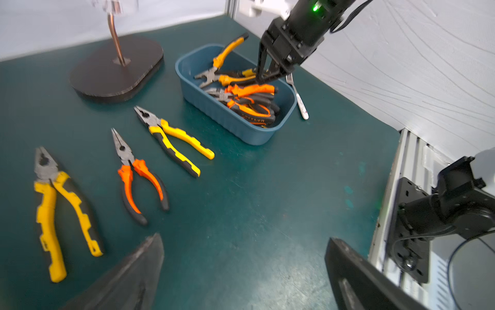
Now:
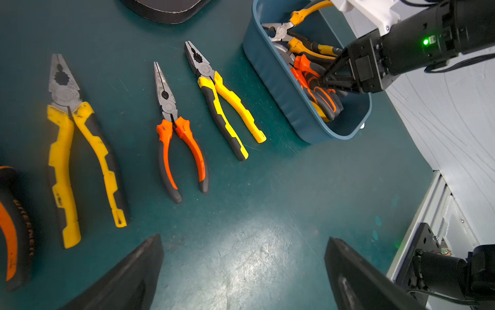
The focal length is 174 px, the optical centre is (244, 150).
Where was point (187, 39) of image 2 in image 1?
[135, 105]
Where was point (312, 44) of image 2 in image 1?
[238, 73]
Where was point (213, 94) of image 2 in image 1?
[161, 135]
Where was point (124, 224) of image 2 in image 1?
[98, 252]
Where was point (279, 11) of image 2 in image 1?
[206, 63]
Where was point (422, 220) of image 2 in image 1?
[400, 176]
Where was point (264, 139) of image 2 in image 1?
[212, 154]
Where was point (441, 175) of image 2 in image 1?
[409, 131]
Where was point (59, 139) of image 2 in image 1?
[43, 202]
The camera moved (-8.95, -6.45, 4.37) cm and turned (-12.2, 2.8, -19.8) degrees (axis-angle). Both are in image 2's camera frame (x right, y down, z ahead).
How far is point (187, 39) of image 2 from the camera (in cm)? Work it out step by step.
In image 1: (135, 105)
Lens distortion: small, but non-square pixels can throw off triangulation
Estimated depth ≈ 26.2 cm
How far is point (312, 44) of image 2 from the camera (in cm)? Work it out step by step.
In image 1: (238, 73)
Lens distortion: small, but non-square pixels can throw off triangulation
Estimated depth ≈ 32.7 cm
